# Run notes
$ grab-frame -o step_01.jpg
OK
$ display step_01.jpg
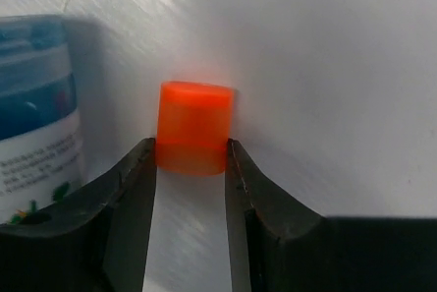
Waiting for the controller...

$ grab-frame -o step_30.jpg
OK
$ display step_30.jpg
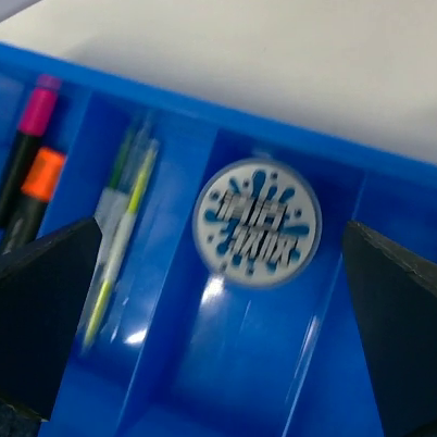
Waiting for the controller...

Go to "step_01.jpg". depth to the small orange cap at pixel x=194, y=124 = 13.8 cm
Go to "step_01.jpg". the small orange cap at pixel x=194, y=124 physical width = 2.6 cm
